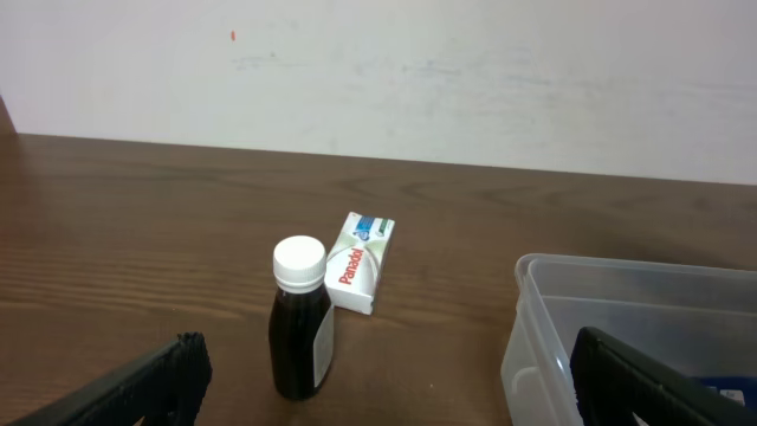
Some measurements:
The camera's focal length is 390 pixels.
1. If you covered the half of the photo that does show the part of the container at (677, 309), which half would stay visible, right or left?
left
2. After spinning the image half a turn, is the container at (677, 309) on the left-hand side?
yes
